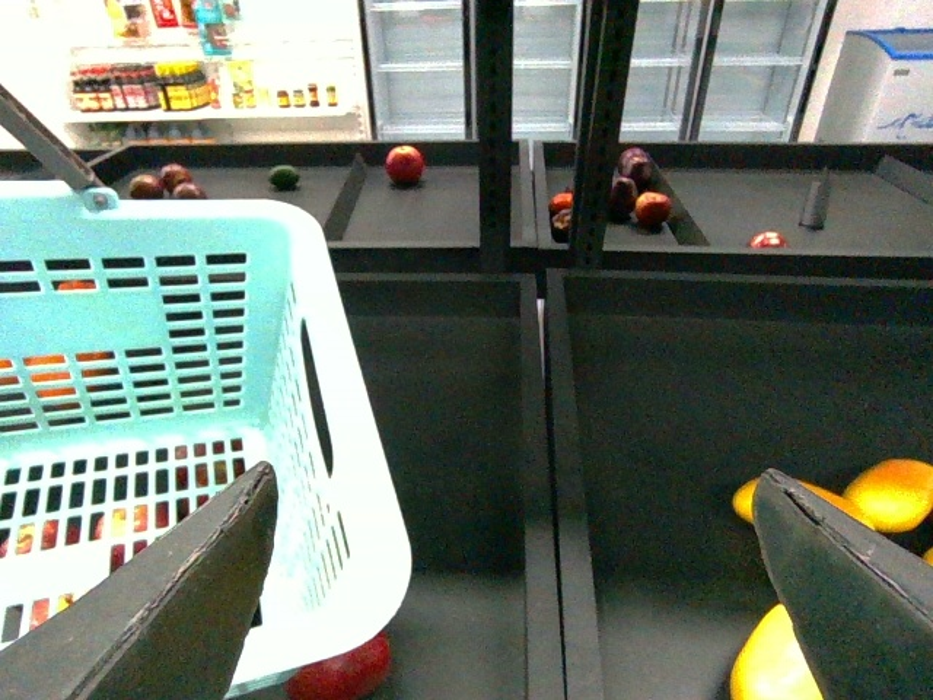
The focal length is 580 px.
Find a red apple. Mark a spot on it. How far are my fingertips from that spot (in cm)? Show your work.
Where the fingertips would meet: pixel (512, 487), depth ≈ 10.0 cm
Red apple: pixel (404, 164), depth ≈ 137.5 cm
Forward = object depth − fingertip depth = 137.5 − 10.0 = 127.5 cm
Right of the fingertips ≈ -15.6 cm
Down from the fingertips ≈ -48.0 cm
Total distance = √(forward² + right² + down²) = √(127.5² + (-15.6)² + (-48.0)²) = 137.1 cm
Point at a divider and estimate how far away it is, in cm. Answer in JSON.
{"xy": [543, 483], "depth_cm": 55.2}
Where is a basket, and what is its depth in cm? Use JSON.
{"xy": [177, 366], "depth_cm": 40.5}
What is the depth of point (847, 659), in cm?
7.9
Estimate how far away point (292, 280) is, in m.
0.364
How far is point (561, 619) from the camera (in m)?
0.432
